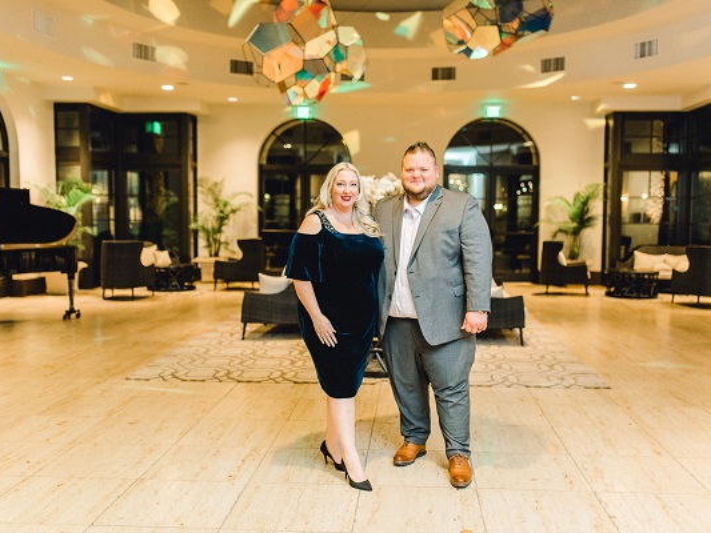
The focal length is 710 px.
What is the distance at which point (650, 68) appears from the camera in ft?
35.7

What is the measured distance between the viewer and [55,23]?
31.8 ft

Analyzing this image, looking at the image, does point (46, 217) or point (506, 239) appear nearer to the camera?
point (46, 217)

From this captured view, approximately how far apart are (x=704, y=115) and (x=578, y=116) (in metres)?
2.38

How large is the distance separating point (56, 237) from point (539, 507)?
7098mm

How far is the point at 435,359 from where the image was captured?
352cm

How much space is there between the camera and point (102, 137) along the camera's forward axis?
44.5 ft

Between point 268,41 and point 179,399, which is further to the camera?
point 268,41

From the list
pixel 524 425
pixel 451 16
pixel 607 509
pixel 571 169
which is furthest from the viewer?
pixel 571 169

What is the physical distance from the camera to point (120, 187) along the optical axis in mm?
14225

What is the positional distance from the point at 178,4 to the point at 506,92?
586cm

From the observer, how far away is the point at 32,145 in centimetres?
1208

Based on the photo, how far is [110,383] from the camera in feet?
18.4

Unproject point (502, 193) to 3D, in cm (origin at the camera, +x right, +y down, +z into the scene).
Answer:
(303, -150, 1460)

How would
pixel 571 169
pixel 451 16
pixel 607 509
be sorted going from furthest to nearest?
pixel 571 169, pixel 451 16, pixel 607 509

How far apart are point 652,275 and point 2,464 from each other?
10424 millimetres

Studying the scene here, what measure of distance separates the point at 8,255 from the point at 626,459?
7.09m

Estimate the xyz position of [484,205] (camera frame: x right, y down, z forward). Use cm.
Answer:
(267, -125, 1463)

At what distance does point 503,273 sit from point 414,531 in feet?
39.9

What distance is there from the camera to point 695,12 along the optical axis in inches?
389

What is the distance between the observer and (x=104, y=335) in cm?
790

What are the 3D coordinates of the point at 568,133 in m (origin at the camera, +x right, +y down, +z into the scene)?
(4.28, -2.66, 14.18)

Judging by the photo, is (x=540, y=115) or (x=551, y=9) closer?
(x=551, y=9)
